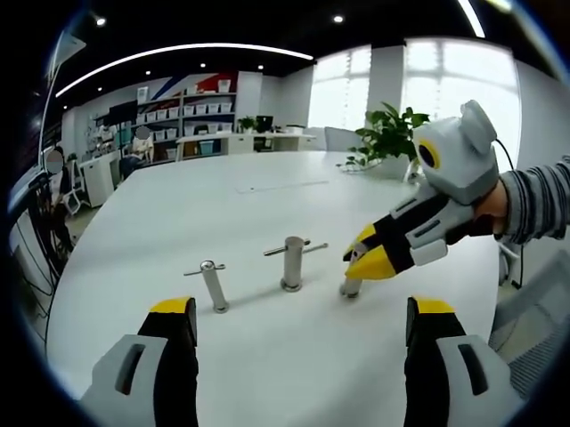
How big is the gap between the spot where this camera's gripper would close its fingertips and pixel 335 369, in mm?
83

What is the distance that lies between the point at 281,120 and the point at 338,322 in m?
5.674

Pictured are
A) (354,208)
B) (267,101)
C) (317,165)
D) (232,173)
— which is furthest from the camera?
(267,101)

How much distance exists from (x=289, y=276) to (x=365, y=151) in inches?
29.09

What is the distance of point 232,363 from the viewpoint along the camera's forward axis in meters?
0.122

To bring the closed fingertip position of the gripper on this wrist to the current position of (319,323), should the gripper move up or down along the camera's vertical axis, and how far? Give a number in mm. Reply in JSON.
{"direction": "down", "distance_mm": 51}

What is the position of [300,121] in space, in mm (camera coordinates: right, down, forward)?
(98, -2411, 4286)

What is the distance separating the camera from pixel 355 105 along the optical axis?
285.1cm

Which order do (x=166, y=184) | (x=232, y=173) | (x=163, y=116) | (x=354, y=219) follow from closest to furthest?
(x=354, y=219) → (x=166, y=184) → (x=232, y=173) → (x=163, y=116)

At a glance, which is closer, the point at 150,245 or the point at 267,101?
the point at 150,245

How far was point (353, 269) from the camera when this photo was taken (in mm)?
169

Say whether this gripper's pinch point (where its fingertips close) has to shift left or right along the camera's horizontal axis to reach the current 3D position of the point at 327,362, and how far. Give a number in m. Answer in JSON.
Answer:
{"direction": "right", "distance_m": 0.024}

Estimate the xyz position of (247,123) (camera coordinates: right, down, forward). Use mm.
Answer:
(-862, -1648, 2913)

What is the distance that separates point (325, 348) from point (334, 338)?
1.5 centimetres

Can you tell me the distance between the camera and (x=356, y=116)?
9.526ft

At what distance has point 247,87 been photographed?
4214mm

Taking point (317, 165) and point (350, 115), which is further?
point (350, 115)

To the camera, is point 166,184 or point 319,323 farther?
point 166,184

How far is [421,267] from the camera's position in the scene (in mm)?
254

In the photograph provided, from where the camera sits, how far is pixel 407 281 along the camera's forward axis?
0.743 feet

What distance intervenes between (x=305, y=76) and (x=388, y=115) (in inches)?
172.27

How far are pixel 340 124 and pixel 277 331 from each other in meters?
3.737

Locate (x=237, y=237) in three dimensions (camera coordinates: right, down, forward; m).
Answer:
(-0.097, 0.032, 0.298)

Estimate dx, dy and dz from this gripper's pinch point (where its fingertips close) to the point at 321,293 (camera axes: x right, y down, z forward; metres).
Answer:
(0.025, 0.031, 0.095)

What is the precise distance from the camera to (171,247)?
0.822 ft

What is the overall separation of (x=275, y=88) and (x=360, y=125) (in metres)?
3.334

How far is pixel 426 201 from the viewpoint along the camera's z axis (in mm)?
157
